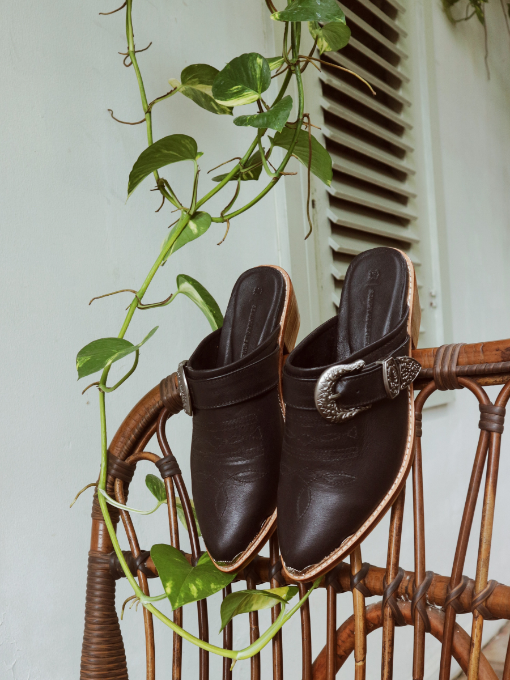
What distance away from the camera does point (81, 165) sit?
76cm

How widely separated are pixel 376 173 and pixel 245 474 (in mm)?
1089

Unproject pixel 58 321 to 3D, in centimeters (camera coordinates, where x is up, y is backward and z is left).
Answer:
(2, -72, 25)

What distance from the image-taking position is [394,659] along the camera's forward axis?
1361mm

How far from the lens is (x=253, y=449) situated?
45 centimetres

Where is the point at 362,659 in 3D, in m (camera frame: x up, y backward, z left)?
(-0.23, -0.41, -0.08)

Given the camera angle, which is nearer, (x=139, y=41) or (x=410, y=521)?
(x=139, y=41)

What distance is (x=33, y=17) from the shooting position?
0.71m

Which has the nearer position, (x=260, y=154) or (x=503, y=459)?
(x=260, y=154)

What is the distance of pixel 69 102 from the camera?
75 cm

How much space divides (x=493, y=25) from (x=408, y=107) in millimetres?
952

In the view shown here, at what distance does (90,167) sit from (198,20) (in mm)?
372

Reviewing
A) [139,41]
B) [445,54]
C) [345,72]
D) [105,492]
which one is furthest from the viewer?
[445,54]

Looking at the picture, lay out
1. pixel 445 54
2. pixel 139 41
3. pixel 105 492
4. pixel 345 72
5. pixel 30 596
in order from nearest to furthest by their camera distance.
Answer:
pixel 105 492 < pixel 30 596 < pixel 139 41 < pixel 345 72 < pixel 445 54

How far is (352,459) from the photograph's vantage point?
0.39 m

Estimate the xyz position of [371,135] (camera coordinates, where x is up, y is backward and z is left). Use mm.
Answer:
(492, -1370, -280)

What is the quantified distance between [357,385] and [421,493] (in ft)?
0.42

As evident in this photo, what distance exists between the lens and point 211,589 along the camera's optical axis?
410 mm

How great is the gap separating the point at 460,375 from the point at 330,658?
24cm

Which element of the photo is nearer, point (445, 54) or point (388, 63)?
point (388, 63)

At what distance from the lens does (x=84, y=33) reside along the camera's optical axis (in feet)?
2.54

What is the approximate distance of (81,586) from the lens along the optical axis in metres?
0.72

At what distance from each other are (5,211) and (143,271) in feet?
0.69
